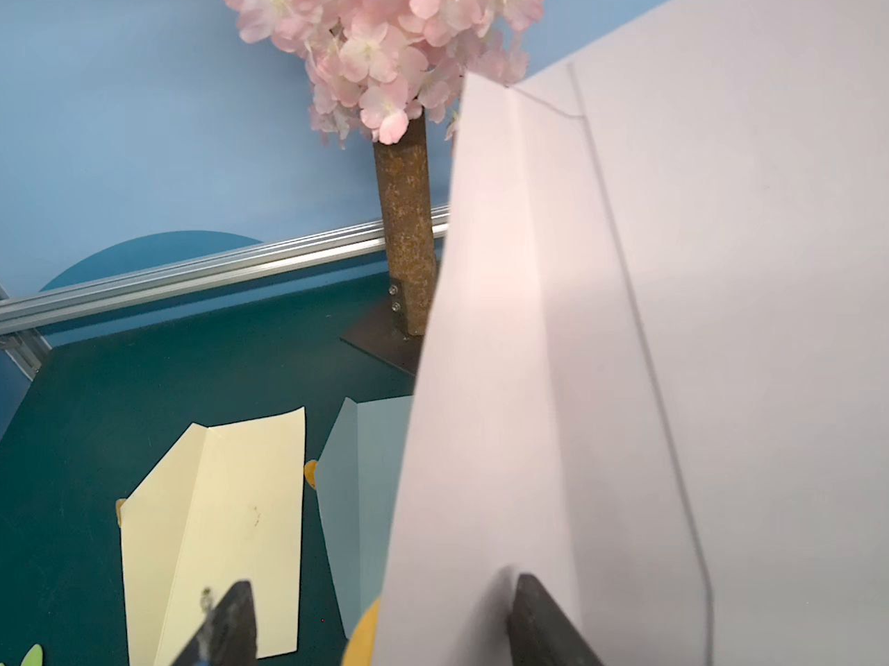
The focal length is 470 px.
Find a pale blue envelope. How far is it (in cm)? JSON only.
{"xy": [360, 488], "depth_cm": 42.1}
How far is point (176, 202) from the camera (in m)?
0.56
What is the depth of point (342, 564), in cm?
35.9
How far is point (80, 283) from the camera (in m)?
0.59
